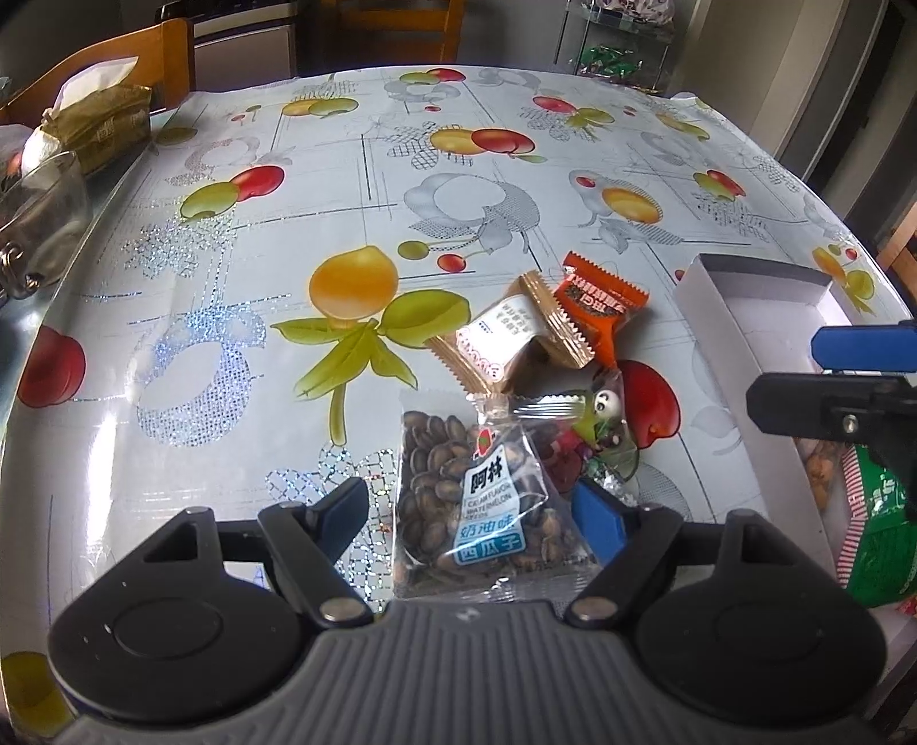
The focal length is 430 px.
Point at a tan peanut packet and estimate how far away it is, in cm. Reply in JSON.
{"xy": [485, 350], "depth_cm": 19.7}
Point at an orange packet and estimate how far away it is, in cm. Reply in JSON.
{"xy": [594, 295], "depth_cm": 23.0}
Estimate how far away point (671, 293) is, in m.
0.272
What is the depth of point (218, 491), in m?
0.166
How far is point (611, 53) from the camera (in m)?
1.062
